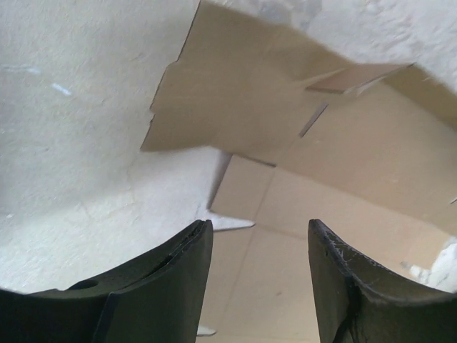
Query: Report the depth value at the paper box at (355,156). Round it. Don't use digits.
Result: Twenty-four centimetres.
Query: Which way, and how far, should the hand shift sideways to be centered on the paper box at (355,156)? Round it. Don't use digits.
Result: Seven centimetres to the right.
